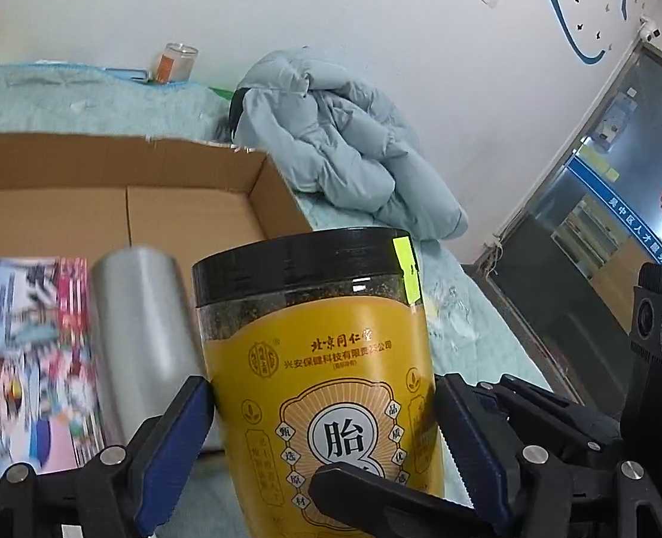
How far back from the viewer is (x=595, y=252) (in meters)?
1.923

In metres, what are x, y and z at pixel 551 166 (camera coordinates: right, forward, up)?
(1.460, 2.056, 0.690)

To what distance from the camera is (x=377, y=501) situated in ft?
0.264

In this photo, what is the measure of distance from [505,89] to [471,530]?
169.4cm

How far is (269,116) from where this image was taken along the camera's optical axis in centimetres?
55.1

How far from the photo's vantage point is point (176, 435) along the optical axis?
0.287 ft

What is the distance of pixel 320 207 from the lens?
594mm

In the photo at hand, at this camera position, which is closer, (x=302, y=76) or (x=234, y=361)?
(x=234, y=361)

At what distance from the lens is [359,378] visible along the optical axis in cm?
10.3

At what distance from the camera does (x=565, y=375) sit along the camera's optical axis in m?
2.038

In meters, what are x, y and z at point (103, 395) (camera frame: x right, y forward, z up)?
(-0.149, 0.197, -0.082)

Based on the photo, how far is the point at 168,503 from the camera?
0.074 m

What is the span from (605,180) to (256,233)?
2.376 m

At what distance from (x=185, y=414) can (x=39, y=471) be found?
6.60 inches

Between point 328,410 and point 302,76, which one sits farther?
point 302,76

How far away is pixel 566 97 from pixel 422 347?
2.151 metres

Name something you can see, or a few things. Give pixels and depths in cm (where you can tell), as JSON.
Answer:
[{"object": "silver cylinder", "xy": [143, 339], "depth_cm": 21.3}, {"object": "colourful picture book", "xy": [20, 363], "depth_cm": 18.3}, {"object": "big yellow jar", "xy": [319, 381], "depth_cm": 10.1}, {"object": "small glass jar", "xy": [174, 61]}, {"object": "blue padded jacket", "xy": [349, 142], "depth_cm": 59.8}]

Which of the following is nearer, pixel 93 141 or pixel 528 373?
pixel 93 141
